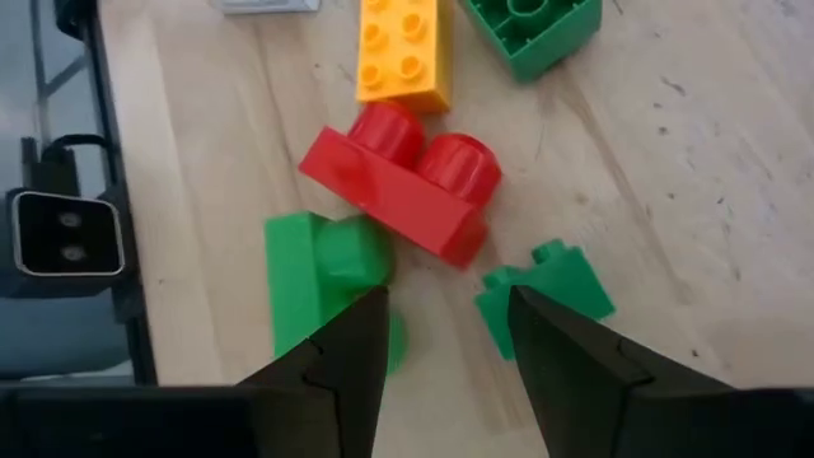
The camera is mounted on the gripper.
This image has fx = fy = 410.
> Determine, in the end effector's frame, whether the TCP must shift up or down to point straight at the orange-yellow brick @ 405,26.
up
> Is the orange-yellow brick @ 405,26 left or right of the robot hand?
left
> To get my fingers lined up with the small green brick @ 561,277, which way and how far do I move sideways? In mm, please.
right: 32
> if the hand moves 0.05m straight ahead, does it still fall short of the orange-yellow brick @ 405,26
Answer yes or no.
yes
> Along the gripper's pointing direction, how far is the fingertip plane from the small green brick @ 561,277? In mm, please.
7
